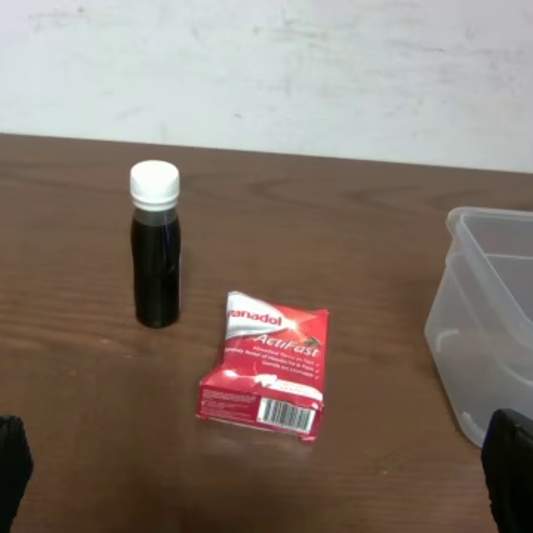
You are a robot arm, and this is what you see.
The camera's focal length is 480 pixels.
How long is a straight line from the fingertips to the white cap, in centimeters?
Answer:
22.0 centimetres
